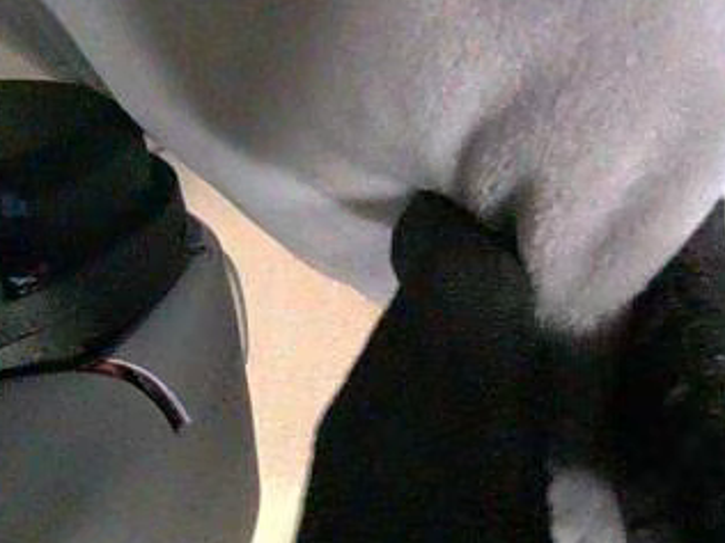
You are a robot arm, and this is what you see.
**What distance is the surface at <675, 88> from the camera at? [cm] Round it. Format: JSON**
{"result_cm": 7}

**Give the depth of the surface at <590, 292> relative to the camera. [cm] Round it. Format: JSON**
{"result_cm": 7}

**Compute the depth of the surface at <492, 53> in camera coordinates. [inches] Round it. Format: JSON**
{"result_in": 3}

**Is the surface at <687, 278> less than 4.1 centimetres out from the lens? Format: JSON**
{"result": false}

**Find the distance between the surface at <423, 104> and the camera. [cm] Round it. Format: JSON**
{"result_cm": 7}

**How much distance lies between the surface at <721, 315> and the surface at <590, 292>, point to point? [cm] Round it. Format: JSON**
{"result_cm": 1}

